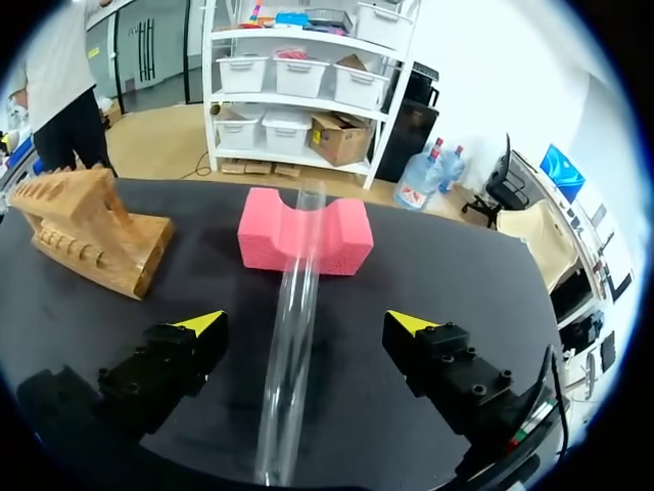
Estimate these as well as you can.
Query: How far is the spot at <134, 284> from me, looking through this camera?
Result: roughly 10.4cm
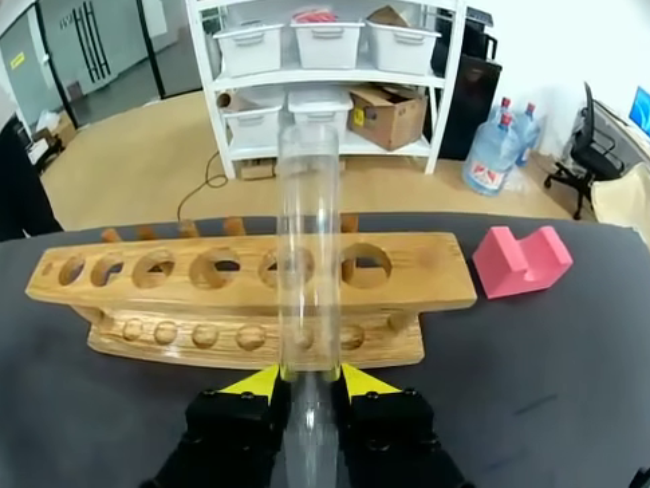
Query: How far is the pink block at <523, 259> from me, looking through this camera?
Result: roughly 17.0cm
